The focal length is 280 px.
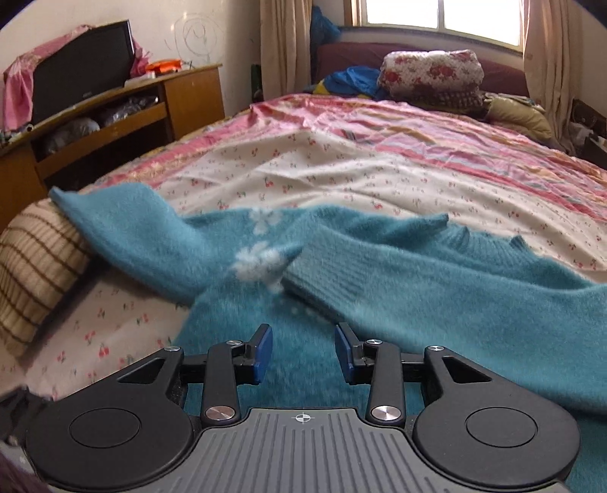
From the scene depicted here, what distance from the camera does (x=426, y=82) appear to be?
3.851ft

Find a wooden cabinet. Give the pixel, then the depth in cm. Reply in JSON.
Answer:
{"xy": [114, 102], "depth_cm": 85.9}

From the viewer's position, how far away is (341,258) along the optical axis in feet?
0.80

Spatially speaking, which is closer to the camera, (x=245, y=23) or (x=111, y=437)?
(x=111, y=437)

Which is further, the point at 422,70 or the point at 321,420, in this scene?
the point at 422,70

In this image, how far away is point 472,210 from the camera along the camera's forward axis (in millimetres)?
348

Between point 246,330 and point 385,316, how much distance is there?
0.10 m

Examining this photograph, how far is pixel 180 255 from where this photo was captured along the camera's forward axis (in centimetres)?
25.0

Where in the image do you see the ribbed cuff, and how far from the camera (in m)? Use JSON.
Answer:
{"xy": [322, 281], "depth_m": 0.223}

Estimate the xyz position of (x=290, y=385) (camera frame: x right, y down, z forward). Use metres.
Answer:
(-0.009, 0.076, 0.162)

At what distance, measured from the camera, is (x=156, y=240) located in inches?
10.29

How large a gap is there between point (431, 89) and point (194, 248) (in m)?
1.51

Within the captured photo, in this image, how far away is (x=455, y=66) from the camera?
1068 mm

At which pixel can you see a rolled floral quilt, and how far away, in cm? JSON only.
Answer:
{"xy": [432, 72], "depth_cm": 113.5}

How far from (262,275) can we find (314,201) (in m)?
0.17

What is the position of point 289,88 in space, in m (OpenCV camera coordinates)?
(-0.113, -1.324, 1.872)

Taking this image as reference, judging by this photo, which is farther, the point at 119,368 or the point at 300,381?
the point at 119,368

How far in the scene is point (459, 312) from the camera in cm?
19.7

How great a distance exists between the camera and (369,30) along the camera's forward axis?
1587 mm

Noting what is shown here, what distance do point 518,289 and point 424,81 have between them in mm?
1446
